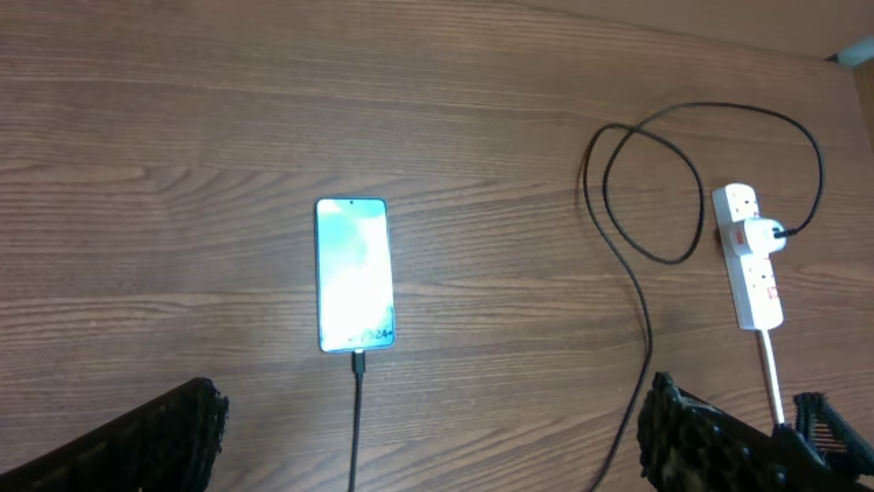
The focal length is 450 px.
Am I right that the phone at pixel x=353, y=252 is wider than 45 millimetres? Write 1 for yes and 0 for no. 1
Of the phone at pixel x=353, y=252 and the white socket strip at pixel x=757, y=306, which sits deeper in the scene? The white socket strip
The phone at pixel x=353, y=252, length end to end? 6.2 inches
